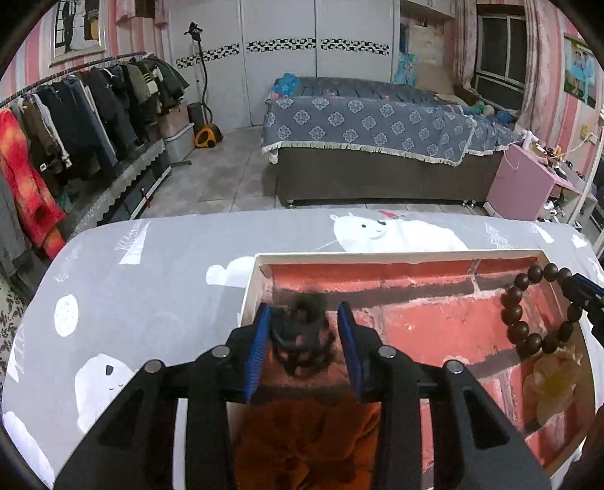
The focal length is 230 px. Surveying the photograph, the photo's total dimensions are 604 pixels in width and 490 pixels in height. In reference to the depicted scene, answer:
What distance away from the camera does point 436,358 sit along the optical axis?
14.0cm

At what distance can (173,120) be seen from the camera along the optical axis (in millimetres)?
1938

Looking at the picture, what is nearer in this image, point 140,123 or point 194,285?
point 194,285

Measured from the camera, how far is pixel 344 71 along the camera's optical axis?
2336 millimetres

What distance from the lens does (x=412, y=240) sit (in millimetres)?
227

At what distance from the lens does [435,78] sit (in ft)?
7.21

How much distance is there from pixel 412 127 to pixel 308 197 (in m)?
0.76

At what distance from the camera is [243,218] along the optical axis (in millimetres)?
262

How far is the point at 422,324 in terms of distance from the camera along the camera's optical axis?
162 millimetres

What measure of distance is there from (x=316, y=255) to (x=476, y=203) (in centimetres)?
195.4

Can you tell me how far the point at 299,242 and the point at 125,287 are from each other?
0.633 feet

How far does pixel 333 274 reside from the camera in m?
0.19

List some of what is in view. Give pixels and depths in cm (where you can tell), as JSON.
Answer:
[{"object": "blue patterned cover", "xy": [370, 127], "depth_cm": 109.0}, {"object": "orange fabric scrunchie", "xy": [302, 430]}, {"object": "pink cabinet", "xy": [524, 181]}, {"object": "grey bear-print tablecloth", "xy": [158, 286], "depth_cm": 19.4}, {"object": "clothes rack", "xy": [76, 112]}, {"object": "shallow white box", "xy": [377, 258], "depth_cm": 18.3}]

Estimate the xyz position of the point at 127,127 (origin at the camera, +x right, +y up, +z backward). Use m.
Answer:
(-1.145, 0.786, -1.044)

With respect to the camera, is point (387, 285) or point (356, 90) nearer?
point (387, 285)

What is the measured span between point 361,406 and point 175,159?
2687 mm

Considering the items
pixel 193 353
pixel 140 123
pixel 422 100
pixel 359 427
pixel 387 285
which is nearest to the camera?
pixel 359 427

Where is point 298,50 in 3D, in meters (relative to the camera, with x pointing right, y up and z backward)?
(-0.044, 2.469, -2.128)
